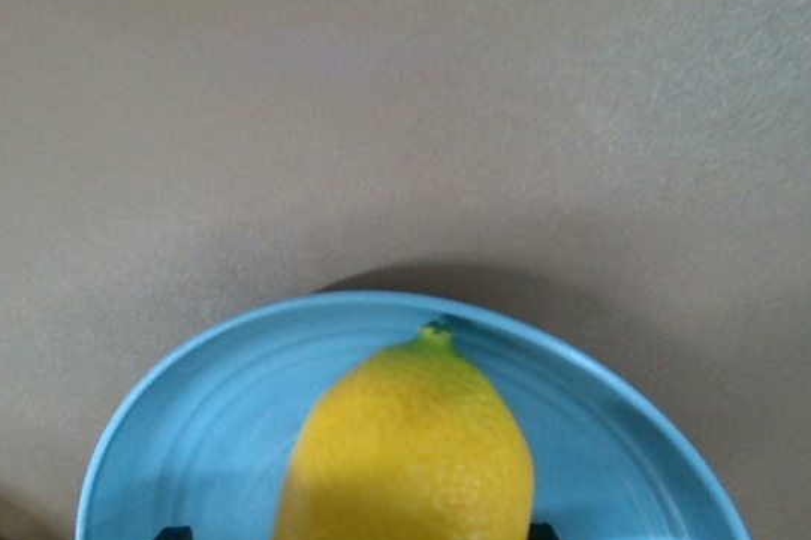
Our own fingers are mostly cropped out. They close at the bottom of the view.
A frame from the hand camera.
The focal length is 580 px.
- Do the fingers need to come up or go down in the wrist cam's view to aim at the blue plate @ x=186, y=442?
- To point straight at the blue plate @ x=186, y=442, the robot's hand shifts in its camera picture up.
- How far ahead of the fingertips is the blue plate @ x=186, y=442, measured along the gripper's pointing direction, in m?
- Only counting the approach direction, the blue plate @ x=186, y=442 is forward of the fingertip plane by 0.028 meters.
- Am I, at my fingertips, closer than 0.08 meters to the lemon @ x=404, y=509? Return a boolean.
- True
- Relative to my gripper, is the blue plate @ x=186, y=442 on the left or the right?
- Measured against the claw, the blue plate @ x=186, y=442 lies left.
